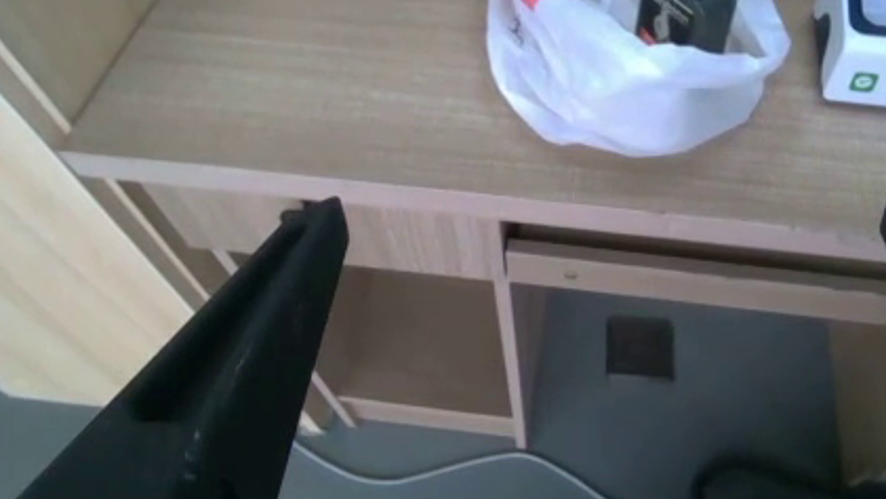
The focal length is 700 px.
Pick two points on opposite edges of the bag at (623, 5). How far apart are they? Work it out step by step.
True size ≈ 20.7 cm
Opposite edges: (489, 5), (773, 5)
Size in pixels = 773 − 489 = 284 px
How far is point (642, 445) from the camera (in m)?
1.090
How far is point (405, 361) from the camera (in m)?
1.023
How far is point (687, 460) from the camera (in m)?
1.078
